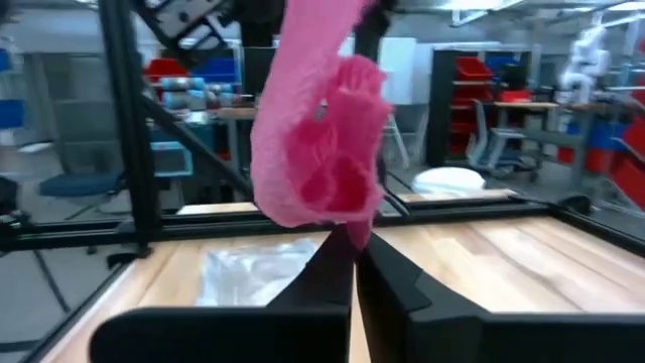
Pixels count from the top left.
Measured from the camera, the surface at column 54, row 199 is 228 centimeters away.
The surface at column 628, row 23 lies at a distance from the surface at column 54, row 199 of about 437 centimeters.
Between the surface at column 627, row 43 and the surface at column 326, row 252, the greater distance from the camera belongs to the surface at column 627, row 43.
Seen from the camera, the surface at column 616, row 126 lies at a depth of 250 centimeters.
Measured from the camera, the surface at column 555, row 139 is 301 centimeters away.
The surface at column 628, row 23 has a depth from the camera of 242 centimeters.
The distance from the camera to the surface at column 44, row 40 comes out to 335 centimeters.
